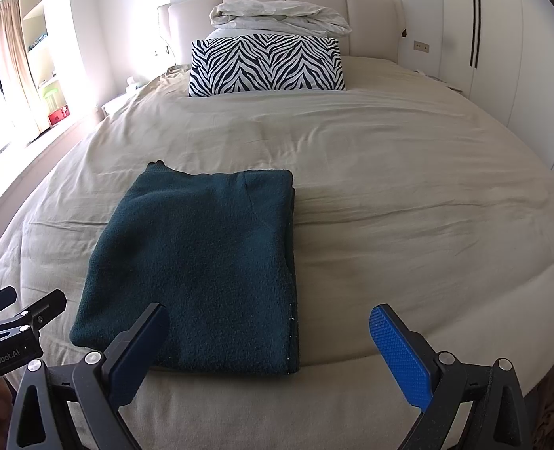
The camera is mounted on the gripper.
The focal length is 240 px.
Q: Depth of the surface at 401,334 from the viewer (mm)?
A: 76
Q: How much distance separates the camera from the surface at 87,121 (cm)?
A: 142.0
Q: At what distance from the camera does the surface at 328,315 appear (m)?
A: 0.209
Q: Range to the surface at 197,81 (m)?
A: 0.811
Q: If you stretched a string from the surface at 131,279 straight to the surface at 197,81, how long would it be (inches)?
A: 35.1
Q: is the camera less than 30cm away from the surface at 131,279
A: Yes
